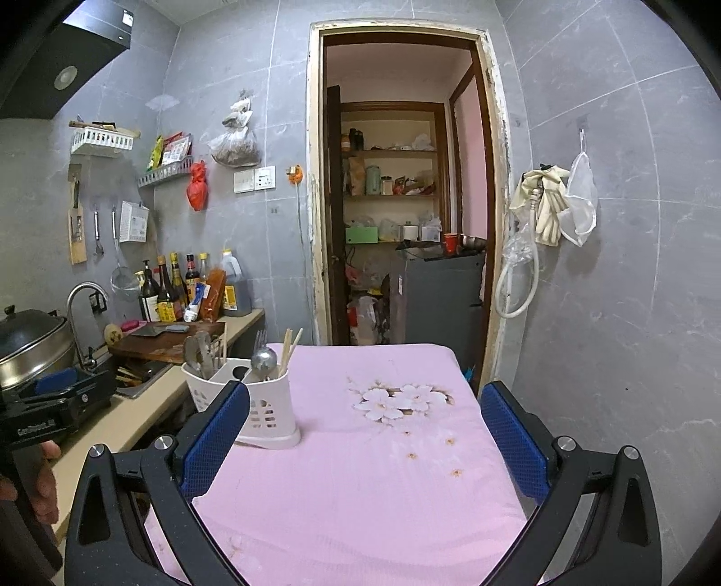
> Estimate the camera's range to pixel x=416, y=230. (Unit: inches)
84.0
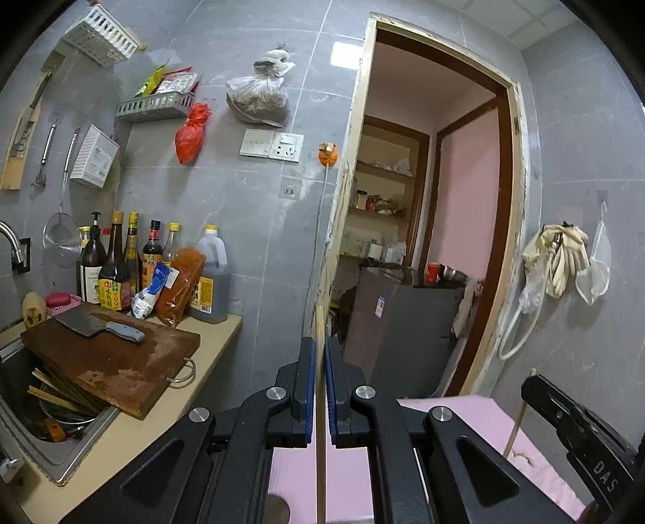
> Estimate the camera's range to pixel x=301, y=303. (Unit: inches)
28.4
